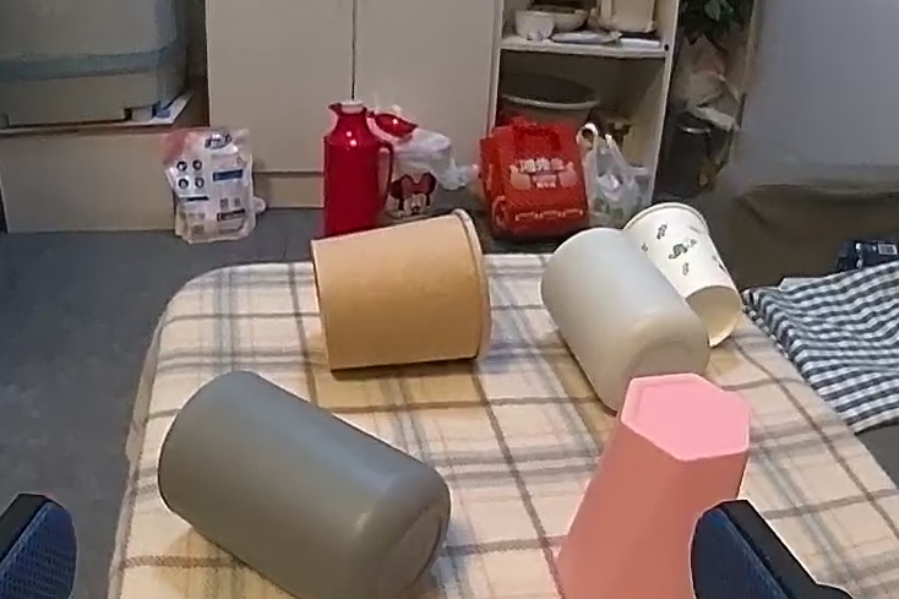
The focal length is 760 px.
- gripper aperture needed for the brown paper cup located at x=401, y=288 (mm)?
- 91 millimetres
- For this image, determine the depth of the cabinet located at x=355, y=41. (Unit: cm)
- 174.6 centimetres
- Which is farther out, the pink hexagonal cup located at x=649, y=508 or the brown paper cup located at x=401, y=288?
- the brown paper cup
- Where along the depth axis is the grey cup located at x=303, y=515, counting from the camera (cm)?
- 26.0 centimetres
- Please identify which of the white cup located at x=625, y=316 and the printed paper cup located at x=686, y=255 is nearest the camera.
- the white cup
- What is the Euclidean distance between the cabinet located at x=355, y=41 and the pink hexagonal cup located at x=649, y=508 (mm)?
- 1653 millimetres
